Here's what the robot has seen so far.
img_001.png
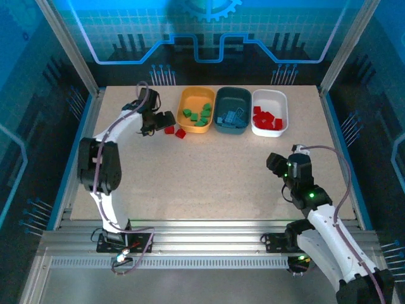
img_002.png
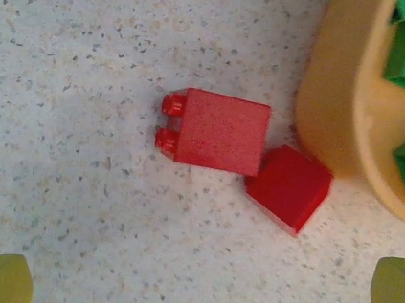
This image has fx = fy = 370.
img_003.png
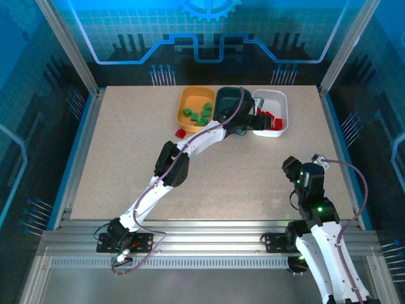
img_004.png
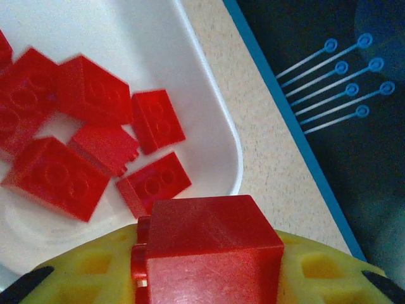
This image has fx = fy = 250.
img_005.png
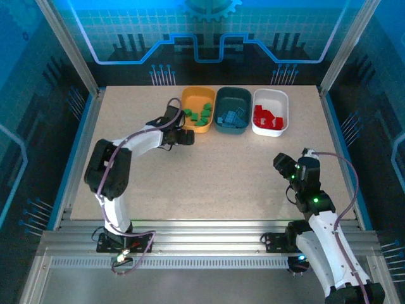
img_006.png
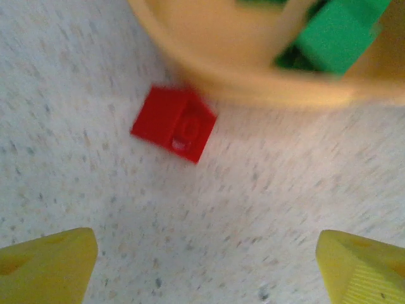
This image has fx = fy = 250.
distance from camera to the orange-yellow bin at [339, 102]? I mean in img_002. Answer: 5.9 in
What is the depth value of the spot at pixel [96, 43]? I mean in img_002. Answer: 6.7 in
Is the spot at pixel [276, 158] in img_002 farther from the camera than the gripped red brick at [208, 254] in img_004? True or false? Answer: True
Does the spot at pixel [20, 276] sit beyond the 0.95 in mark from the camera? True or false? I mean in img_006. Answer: True
